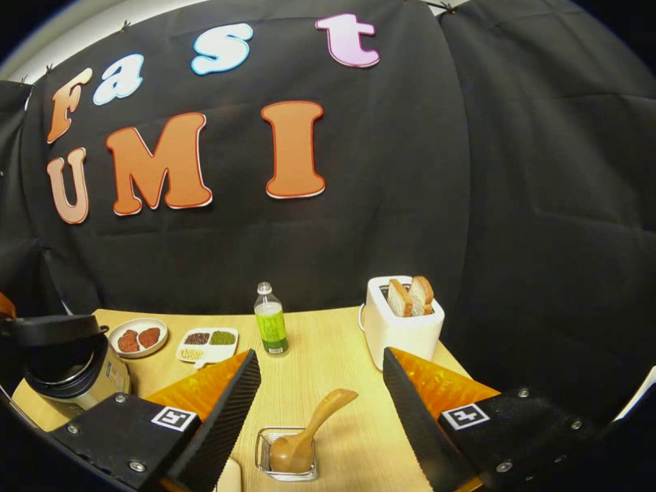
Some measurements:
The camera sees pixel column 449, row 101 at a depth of 63.6 cm.
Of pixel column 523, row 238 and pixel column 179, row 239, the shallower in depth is pixel column 523, row 238.
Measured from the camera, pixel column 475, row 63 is 52.3 cm away.
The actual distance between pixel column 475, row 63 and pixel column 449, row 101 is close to 20.4 cm.
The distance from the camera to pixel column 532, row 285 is 53.0 cm.
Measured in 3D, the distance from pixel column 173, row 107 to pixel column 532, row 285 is 114.0 cm.
